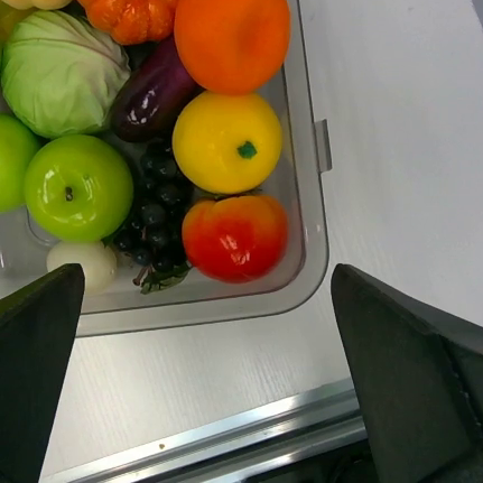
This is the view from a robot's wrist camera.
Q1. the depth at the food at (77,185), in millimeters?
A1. 304 mm

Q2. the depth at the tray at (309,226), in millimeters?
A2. 290 mm

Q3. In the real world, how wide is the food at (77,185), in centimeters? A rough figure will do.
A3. 8 cm

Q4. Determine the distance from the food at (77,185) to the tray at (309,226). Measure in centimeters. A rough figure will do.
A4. 16 cm

